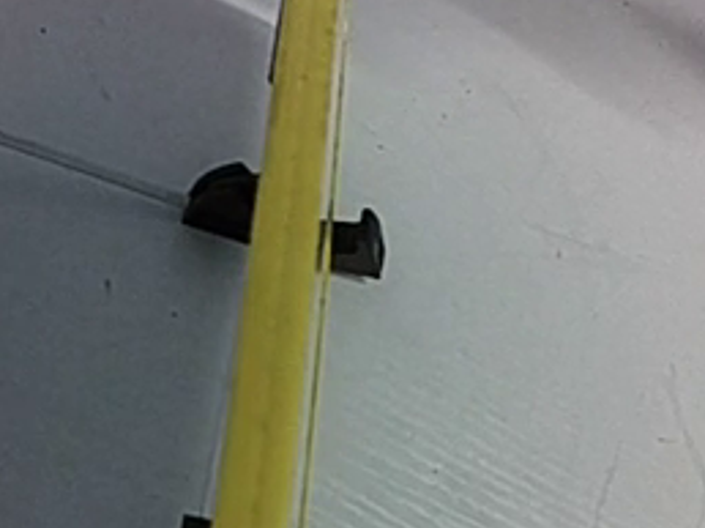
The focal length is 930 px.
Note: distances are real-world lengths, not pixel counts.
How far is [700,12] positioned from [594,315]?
27.8 cm

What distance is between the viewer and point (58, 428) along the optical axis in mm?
278

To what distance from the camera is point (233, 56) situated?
378 mm

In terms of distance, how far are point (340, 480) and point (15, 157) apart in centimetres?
16.1

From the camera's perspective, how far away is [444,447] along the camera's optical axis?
0.333 meters

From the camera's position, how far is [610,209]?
17.00 inches

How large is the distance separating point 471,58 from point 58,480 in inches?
10.99

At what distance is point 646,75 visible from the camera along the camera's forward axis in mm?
499

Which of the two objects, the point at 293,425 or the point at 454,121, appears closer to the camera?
the point at 293,425

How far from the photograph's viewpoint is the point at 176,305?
1.034 feet

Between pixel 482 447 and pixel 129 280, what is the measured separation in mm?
142

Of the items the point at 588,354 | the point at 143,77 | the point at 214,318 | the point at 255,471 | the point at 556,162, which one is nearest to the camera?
the point at 255,471

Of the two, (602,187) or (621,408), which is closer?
(621,408)

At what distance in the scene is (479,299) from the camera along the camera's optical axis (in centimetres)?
37.2

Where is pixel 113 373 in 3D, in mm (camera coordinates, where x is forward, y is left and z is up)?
(294, 78, -35)

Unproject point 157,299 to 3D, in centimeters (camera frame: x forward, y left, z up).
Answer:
(31.3, 6.7, -1.2)

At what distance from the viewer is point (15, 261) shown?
297mm

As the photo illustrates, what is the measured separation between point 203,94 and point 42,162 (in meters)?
0.074

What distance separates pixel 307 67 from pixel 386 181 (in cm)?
29.3

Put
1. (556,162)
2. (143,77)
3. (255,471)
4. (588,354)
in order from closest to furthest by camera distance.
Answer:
(255,471) → (143,77) → (588,354) → (556,162)

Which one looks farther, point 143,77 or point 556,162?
point 556,162

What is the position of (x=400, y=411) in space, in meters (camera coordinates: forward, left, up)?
(0.332, -0.017, -0.053)

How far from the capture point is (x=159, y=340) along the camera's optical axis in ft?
1.005
